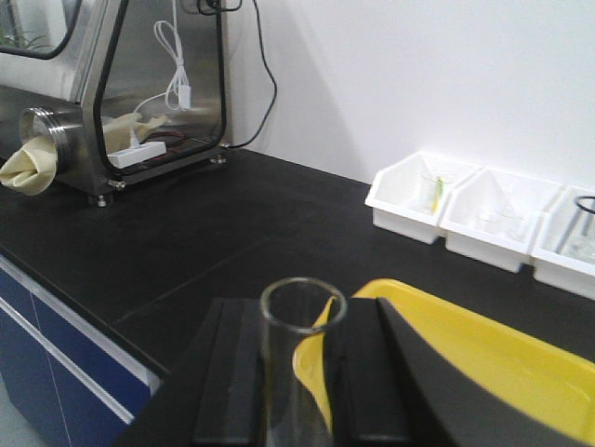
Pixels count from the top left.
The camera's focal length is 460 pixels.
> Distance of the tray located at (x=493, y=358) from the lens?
62.0 cm
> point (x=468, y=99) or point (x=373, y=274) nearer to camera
Point (x=373, y=274)
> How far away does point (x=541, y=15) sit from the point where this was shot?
84.9 cm
